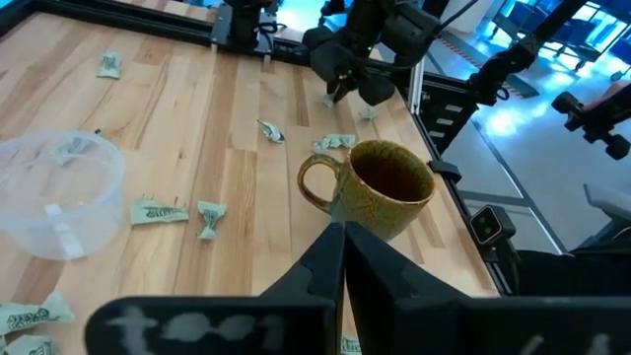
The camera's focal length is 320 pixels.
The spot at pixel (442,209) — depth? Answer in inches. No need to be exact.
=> 20
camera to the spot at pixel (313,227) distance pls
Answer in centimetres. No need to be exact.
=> 41
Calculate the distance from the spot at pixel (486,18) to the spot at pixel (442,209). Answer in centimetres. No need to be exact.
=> 451
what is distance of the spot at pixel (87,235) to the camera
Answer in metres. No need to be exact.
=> 0.28
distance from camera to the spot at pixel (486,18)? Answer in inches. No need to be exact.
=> 157
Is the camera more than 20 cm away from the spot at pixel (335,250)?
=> No.
